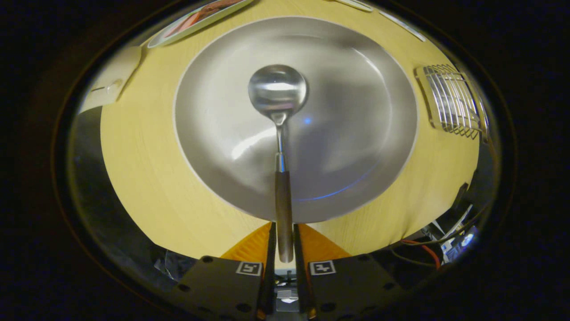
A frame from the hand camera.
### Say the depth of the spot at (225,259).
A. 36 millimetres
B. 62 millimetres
B

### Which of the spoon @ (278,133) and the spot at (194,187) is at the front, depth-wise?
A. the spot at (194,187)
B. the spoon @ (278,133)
B

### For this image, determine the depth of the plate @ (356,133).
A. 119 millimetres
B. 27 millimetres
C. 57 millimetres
A

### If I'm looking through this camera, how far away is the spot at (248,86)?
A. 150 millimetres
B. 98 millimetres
B

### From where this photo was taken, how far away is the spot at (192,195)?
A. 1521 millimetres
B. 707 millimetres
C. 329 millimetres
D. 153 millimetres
D

